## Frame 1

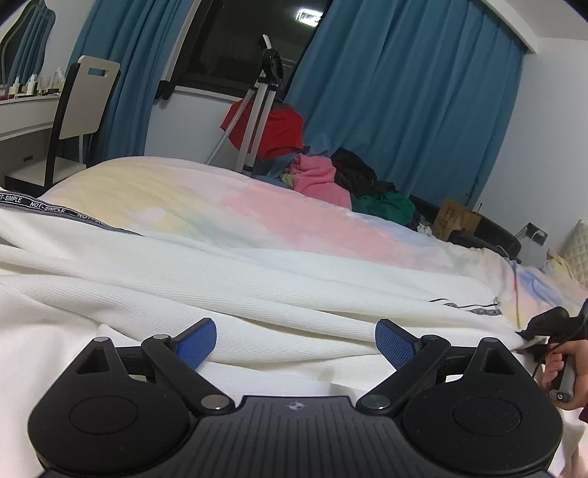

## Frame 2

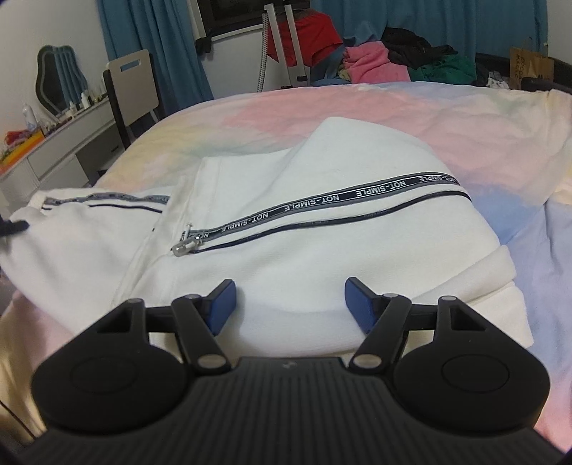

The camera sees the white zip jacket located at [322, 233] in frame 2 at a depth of 18 cm.
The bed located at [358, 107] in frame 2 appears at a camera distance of 46 cm.
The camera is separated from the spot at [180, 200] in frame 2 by 25 cm.
